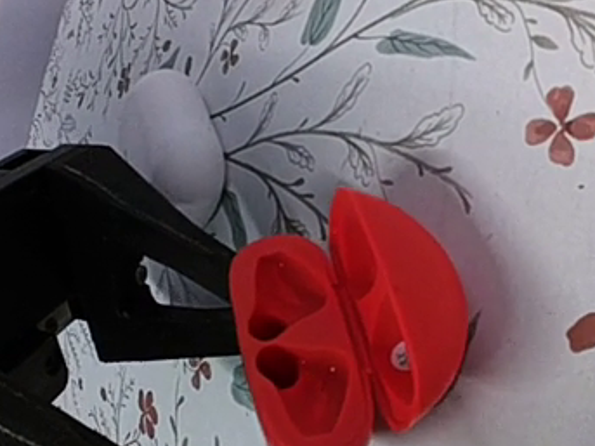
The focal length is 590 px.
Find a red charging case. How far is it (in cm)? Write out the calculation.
Location: (351, 332)
Opposite edges: (250, 386), (452, 264)
Apparent span = √((452 - 250)² + (386 - 264)²) = 236 px
Actual span ≈ 4.3 cm
Distance = focal length × actual span / apparent span = 590 × 4.3 / 236 = 10.8 cm
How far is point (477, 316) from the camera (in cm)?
10.7
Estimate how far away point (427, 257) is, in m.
0.104
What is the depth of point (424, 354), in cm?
9.4
